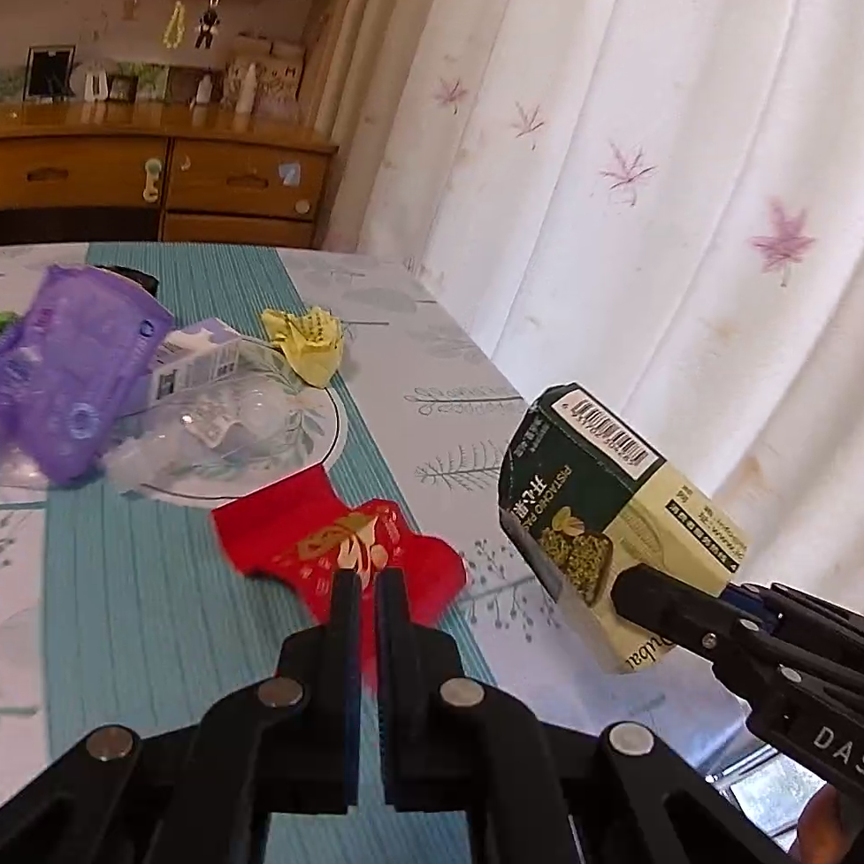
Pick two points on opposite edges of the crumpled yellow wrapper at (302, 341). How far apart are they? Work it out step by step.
Physical span: about 5.3 cm
Opposite edges: (283, 358), (334, 316)
Apparent span = sqrt((334 - 283)^2 + (358 - 316)^2) = 66 px
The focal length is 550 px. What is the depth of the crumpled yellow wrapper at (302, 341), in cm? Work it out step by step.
Depth = focal length * physical span / apparent span = 550 * 5.3 / 66 = 44.2 cm
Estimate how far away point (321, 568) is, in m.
0.27
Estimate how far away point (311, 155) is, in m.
1.01
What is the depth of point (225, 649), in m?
0.25
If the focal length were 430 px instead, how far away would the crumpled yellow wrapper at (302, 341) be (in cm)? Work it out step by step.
Depth = focal length * physical span / apparent span = 430 * 5.3 / 66 = 34.5 cm
